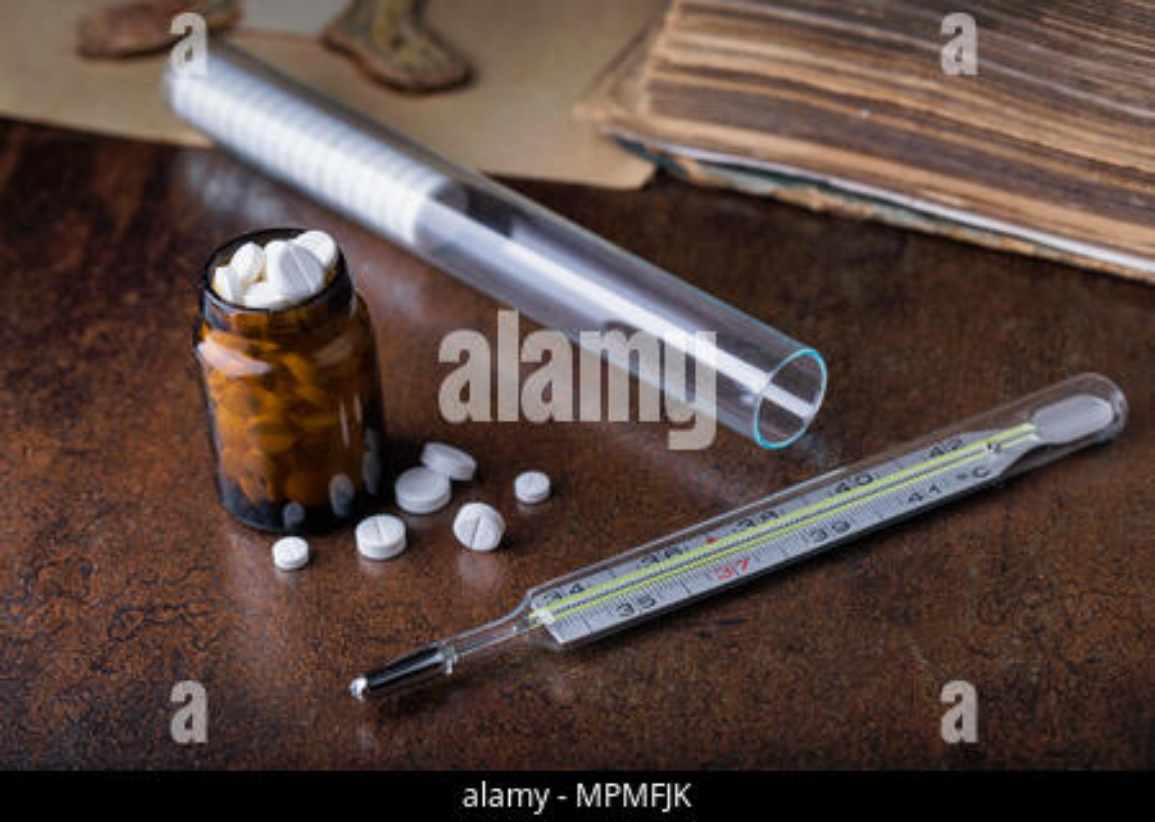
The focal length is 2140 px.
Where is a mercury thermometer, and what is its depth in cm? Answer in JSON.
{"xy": [781, 530], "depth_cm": 31.5}
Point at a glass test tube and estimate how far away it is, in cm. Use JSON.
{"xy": [504, 247], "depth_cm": 35.5}
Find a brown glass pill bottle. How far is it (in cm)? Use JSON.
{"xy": [291, 402], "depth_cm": 30.2}
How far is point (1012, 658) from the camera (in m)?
0.300
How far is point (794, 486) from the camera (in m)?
0.324
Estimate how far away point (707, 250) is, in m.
0.374
